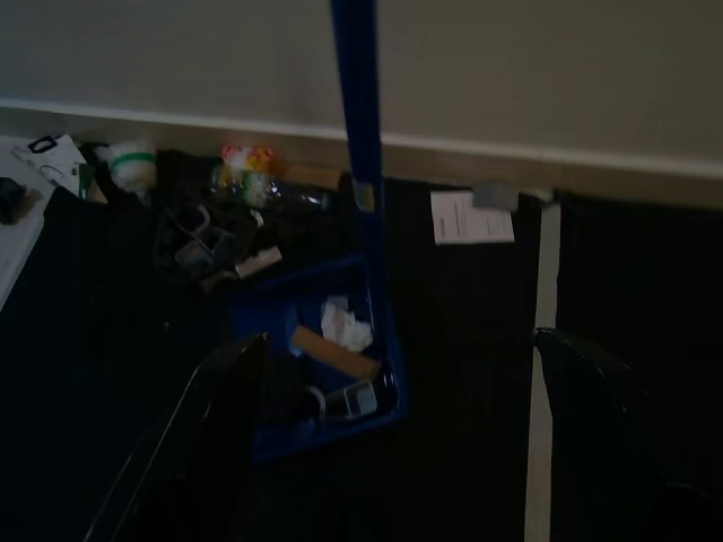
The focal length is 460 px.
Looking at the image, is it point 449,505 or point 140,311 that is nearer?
point 449,505

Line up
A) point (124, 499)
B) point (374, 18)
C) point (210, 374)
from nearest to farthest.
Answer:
point (124, 499) → point (210, 374) → point (374, 18)

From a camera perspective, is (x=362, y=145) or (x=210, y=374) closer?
(x=210, y=374)

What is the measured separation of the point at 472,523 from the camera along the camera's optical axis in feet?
1.948

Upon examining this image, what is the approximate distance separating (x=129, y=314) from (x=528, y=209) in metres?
0.682

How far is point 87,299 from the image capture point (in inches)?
30.30

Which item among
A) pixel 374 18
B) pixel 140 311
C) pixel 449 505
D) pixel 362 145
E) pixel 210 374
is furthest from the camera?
pixel 140 311

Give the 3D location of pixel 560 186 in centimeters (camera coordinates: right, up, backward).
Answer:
(33.0, 13.5, -74.7)

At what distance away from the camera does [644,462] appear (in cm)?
6.6

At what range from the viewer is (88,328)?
2.463 ft

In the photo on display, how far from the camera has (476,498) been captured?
60.4 centimetres

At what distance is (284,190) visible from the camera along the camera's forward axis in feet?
2.524

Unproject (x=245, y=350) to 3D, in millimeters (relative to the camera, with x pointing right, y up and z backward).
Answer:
(-23, -17, -93)

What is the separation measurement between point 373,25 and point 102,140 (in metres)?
0.850

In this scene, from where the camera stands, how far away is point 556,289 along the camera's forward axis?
70.3 centimetres

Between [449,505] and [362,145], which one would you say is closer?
[362,145]

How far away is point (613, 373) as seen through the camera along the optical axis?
8.1 cm

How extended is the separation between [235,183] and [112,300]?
0.930 ft

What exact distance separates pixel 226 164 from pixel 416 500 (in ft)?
1.982

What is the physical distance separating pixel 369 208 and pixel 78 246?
2.328ft

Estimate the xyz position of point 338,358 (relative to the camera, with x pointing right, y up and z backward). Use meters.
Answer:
(-0.031, -0.131, -0.676)

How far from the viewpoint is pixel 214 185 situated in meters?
0.791

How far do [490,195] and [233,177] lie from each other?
0.434 meters
